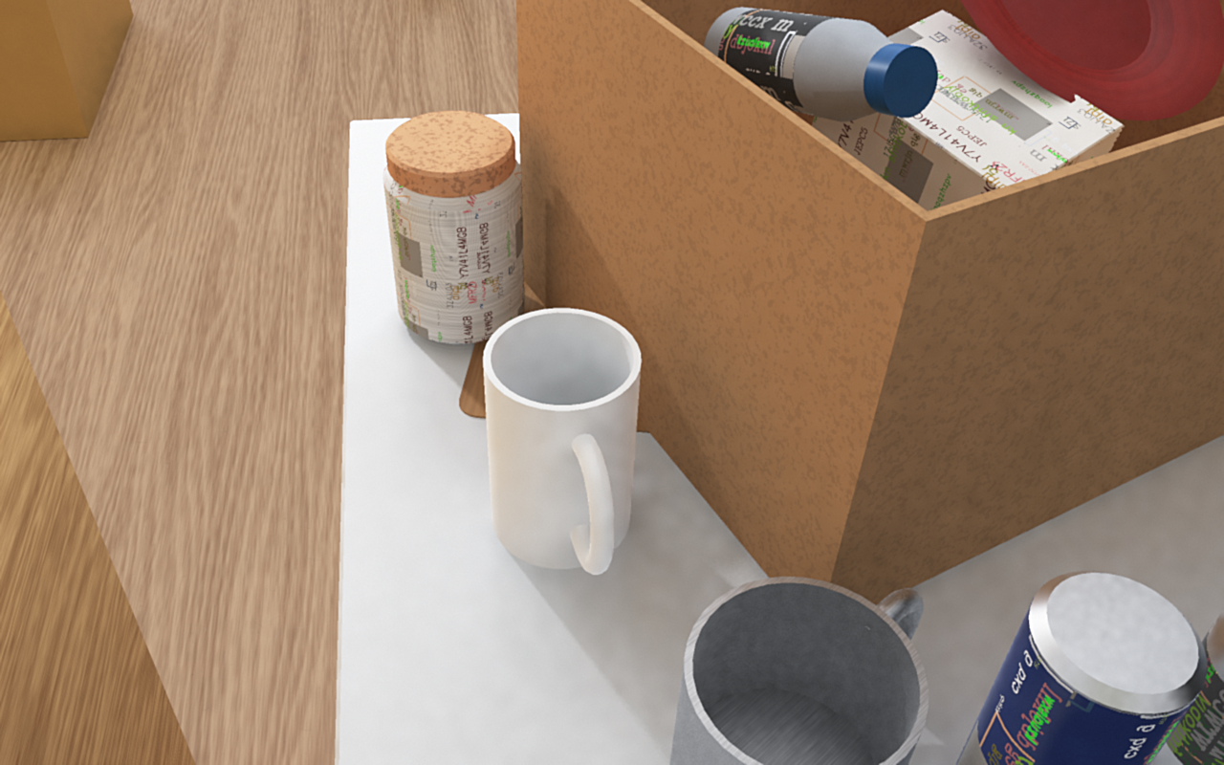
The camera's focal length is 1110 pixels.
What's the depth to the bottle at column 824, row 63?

49.2 cm

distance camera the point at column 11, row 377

90.1 cm

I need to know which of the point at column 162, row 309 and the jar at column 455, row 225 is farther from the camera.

The point at column 162, row 309

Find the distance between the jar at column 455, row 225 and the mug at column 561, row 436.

16.6 cm

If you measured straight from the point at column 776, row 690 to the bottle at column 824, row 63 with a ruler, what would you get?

27.4 cm

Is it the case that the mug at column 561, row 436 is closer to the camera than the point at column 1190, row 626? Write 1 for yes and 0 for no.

0

